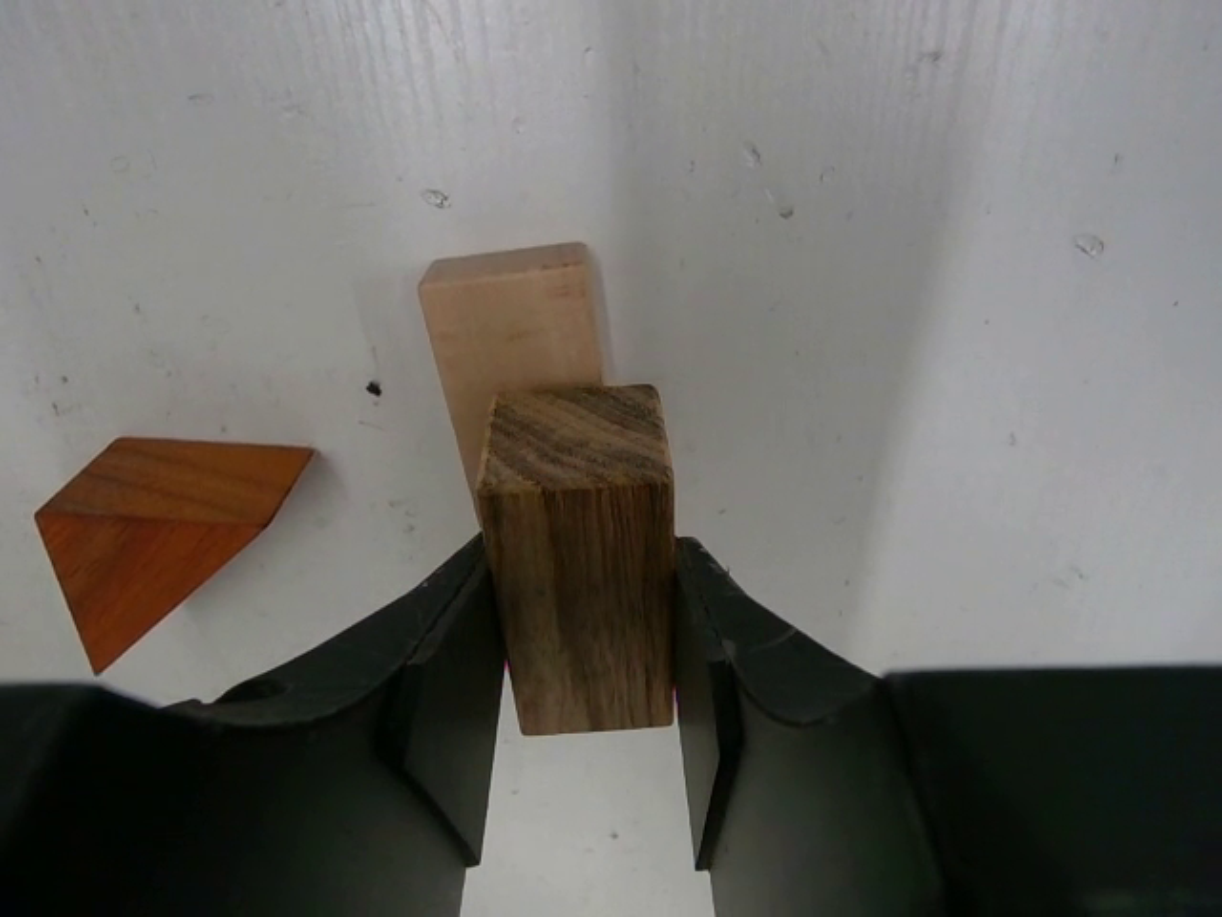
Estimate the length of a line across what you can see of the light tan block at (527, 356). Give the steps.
Real size ≈ 3.1 cm
Opposite edges: (439, 379), (601, 337)
Size in pixels = √((601 − 439)² + (379 − 337)²) = 167 px
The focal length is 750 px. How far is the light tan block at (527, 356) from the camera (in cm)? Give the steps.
Depth = focal length × real size ÷ size in pixels = 750 × 3.1 ÷ 167 = 13.9 cm
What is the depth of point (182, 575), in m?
0.140
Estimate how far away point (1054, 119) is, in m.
0.129
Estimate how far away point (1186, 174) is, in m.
0.135
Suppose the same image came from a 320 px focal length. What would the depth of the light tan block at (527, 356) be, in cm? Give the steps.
Depth = focal length × real size ÷ size in pixels = 320 × 3.1 ÷ 167 = 5.9 cm
